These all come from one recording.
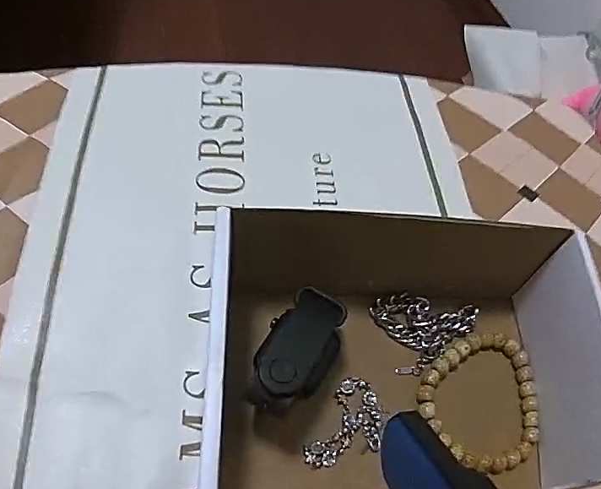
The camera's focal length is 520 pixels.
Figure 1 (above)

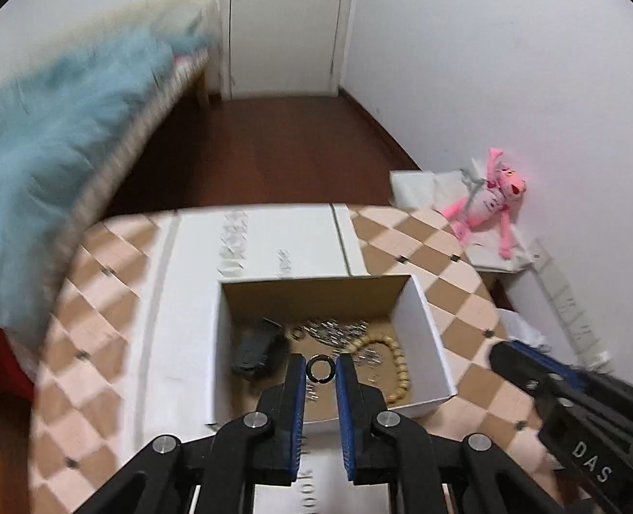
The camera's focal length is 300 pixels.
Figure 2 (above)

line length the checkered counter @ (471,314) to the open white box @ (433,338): 14 centimeters
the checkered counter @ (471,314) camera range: 33 centimeters
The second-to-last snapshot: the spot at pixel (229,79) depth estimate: 36 centimeters
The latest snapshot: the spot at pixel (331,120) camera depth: 184 centimeters
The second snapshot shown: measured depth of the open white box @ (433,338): 23 centimeters
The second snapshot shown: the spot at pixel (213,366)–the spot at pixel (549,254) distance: 87 centimeters
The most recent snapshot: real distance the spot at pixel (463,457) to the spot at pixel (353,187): 130 centimeters
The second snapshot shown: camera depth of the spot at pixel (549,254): 65 centimeters
